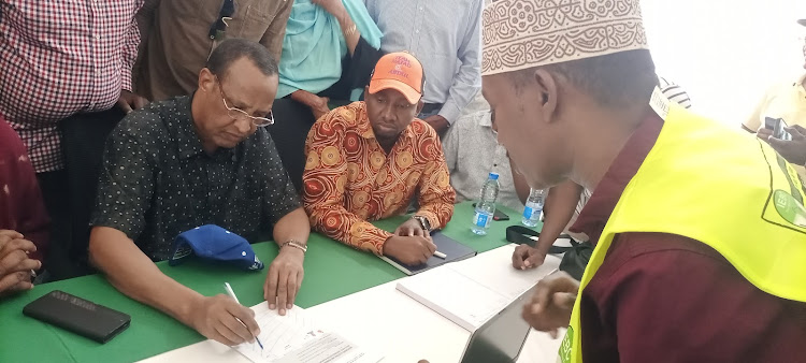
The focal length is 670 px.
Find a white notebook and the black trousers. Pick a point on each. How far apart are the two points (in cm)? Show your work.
White notebook: at (474, 286), depth ≈ 146.5 cm
Black trousers: at (75, 191), depth ≈ 153.0 cm
Offset across the image ≈ 92.1 cm
Depth offset = 153.0 - 146.5 = 6.5 cm
Total distance = √(offset across the image² + depth offset²) = √(92.1² + 6.5²) = 92.3 cm
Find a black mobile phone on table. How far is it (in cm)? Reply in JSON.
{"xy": [77, 316], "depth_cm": 114.1}
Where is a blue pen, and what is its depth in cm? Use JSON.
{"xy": [235, 298], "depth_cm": 126.9}
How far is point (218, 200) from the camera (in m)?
1.615
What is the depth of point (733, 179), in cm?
77.6
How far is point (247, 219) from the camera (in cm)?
169.0
